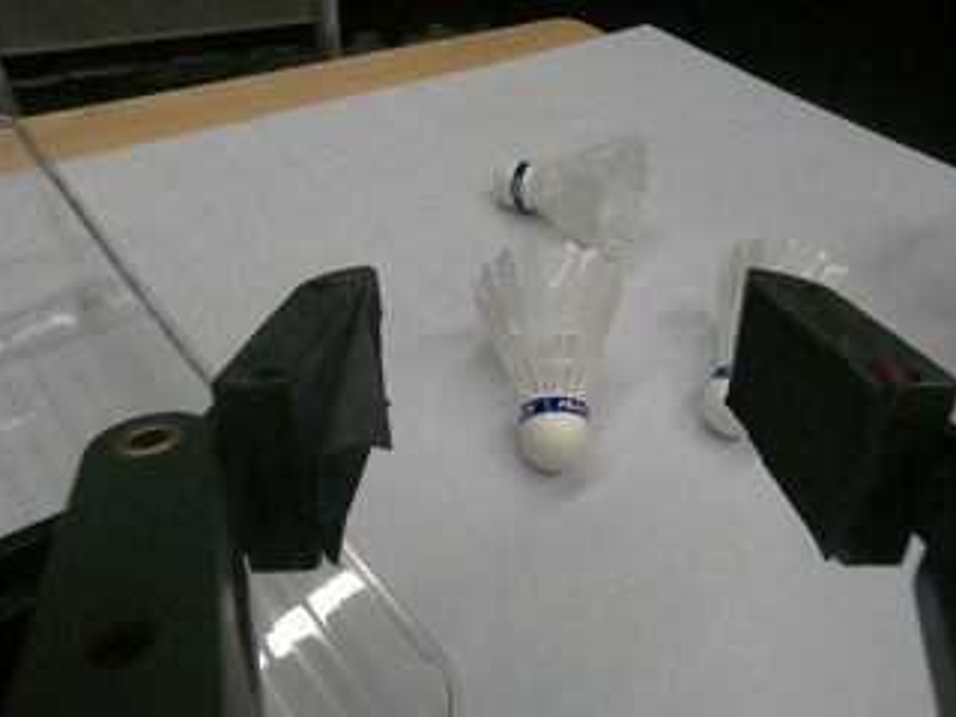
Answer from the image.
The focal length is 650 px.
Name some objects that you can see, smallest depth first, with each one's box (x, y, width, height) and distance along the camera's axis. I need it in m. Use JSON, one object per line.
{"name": "white shuttlecock", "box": [475, 242, 146, 230], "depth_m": 0.240}
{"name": "white shuttlecock", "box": [702, 239, 155, 200], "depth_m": 0.267}
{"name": "white shuttlecock", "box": [496, 134, 152, 126], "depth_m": 0.308}

